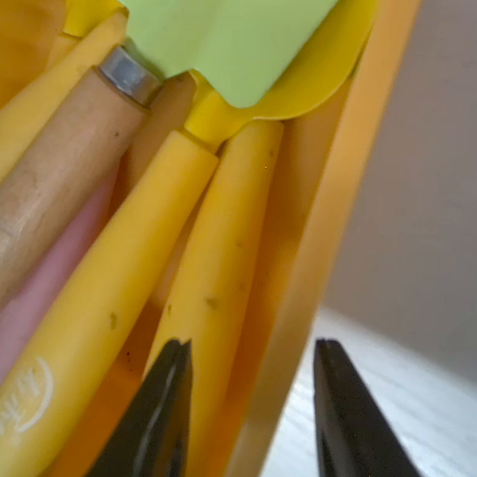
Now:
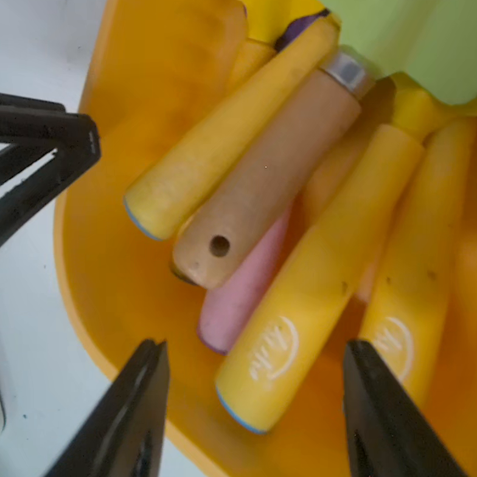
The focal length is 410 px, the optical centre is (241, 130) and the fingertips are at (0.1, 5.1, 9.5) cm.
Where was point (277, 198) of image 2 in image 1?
[40, 215]
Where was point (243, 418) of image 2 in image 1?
out of view
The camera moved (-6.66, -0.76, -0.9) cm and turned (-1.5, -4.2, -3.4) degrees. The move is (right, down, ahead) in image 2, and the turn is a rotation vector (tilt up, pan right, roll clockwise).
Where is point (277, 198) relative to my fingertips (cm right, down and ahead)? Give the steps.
In image 1: (40, 215)
Lens distortion: small
Corrected for the turn = (40, 215) rotated by (1.5, 4.2, 3.4) degrees = (73, 191)
Disparity in x = 73 - 277 = -204 px
Pixels from centre = 73 - 241 = -168 px
Depth = (focal length * move right - pixels from centre * move ahead) / disparity = (410 * (-6.66) - (-168) * (-0.9)) / (-204) = (-2730.6 - 151.2) / (-204) = -2881.8 / (-204) = 14.1 cm
Right of the camera = (x - centre x) * depth / focal length = (277 - 241) * 14.1 / 410 = 1.2 cm
Down from the camera = (y - centre y) * depth / focal length = (198 - 130) * 14.1 / 410 = 2.3 cm
Offset = (right, down, depth) - fingertips = (1.2, 2.3, 14.1) - (0.1, 5.1, 9.5) = (1.1, -2.8, 4.6) cm
Between the fingers? no
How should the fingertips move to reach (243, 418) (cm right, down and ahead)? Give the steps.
In image 1: out of view, so can't triangulate
Depth: about 12.6 cm
Right of the camera: about 0.1 cm
Down from the camera: about 8.3 cm
Offset = (right, down, depth) - fingertips = (0.1, 8.3, 12.6) - (0.1, 5.1, 9.5) = (0.0, 3.2, 3.1) cm
Between the fingers? no
